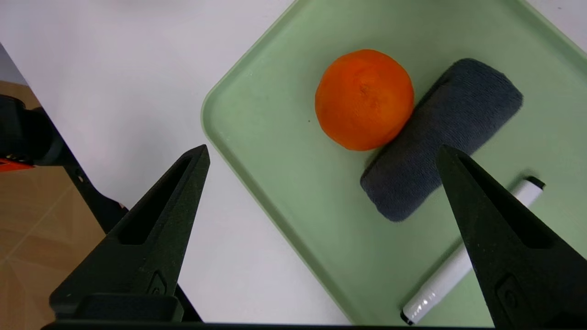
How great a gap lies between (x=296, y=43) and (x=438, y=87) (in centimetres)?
13.6

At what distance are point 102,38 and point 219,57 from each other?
16.3cm

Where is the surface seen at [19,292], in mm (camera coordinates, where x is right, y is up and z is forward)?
(-1509, -688, 1615)

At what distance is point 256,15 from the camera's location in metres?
0.29

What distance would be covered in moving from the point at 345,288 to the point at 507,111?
193 mm

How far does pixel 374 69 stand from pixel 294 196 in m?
0.14

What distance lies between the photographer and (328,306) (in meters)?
0.28

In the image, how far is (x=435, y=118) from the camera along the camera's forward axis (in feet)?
0.68

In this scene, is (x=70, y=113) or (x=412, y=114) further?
(x=70, y=113)

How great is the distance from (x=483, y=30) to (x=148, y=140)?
0.34 m

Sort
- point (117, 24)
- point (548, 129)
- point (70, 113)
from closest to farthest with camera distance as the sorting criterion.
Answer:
point (548, 129)
point (117, 24)
point (70, 113)

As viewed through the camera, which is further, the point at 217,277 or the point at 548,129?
the point at 217,277

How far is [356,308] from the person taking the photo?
27.0 cm

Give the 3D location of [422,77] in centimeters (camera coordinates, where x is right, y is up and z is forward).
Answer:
(10.7, 7.6, 25.0)

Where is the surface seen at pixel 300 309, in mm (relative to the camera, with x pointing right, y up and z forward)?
(4, -139, 288)

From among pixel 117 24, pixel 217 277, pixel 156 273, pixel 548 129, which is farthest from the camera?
pixel 117 24

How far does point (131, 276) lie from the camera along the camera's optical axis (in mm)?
64

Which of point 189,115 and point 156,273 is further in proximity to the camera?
point 189,115

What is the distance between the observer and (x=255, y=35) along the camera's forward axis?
0.969 ft

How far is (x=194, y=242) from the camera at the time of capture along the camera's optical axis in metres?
0.32

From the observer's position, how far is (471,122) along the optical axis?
0.20 metres

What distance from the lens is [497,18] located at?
0.23 metres
